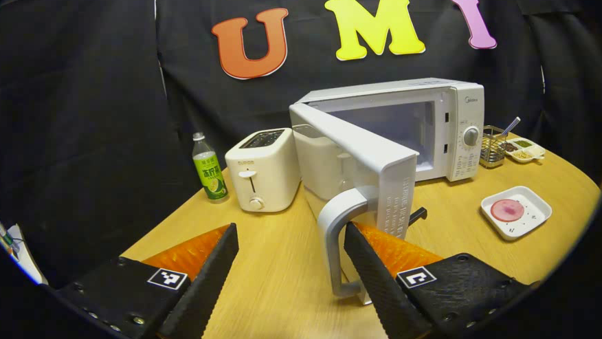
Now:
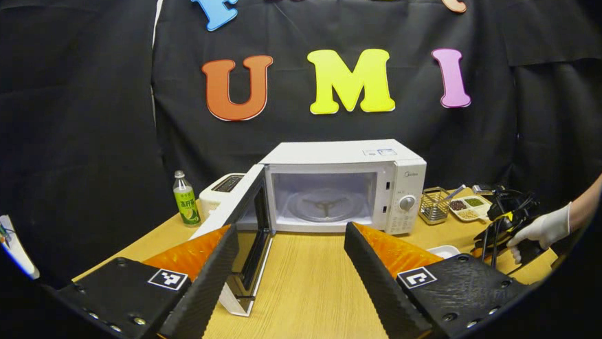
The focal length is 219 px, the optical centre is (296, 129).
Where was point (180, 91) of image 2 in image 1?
[190, 56]
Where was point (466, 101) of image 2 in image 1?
[492, 43]
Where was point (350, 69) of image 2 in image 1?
[372, 14]
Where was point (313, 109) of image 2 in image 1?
[340, 55]
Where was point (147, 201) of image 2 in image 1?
[164, 183]
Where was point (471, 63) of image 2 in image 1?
[488, 9]
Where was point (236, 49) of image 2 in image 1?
[246, 7]
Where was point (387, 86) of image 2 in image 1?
[413, 29]
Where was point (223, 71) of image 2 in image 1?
[235, 30]
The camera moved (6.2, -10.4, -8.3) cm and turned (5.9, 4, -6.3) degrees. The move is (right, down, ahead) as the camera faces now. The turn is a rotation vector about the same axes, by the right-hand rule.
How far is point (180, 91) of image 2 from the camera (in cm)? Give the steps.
Match in image 1: (190, 56)
Lens distortion: too large to triangulate
Estimated depth ≈ 81.4 cm
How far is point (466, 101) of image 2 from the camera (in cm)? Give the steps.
Match in image 1: (492, 43)
Lens distortion: too large to triangulate
Estimated depth ≈ 75.1 cm
